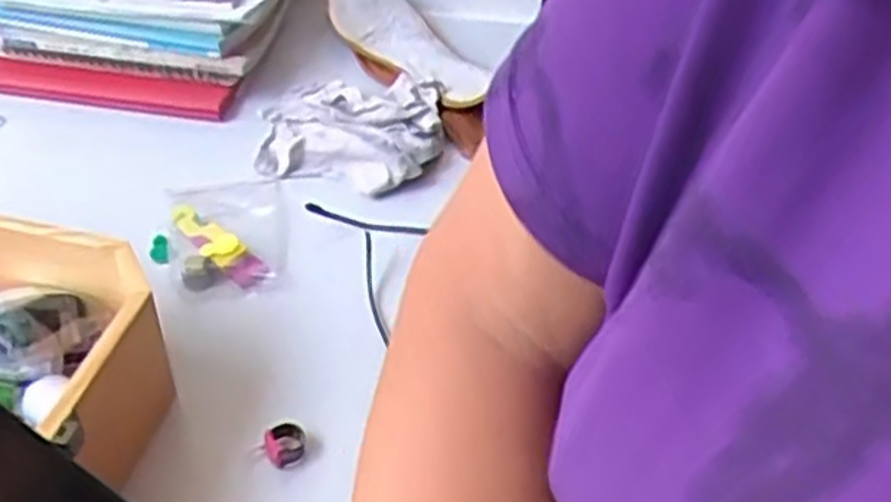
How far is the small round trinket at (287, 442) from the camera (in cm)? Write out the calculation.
Opposite edges: (283, 421), (283, 468)
Physical size ≈ 2.6 cm
Size in the image = 468 − 421 = 47 px
Focal length ≈ 950 px
Distance = focal length × physical size ÷ size in the image = 950 × 2.6 ÷ 47 = 52.6 cm
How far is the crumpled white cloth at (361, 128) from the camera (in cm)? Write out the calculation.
Opposite edges: (254, 156), (444, 145)
Physical size ≈ 14.5 cm
Size in the image = √((444 − 254)² + (156 − 145)²) = 190 px
Distance = focal length × physical size ÷ size in the image = 950 × 14.5 ÷ 190 = 72.5 cm
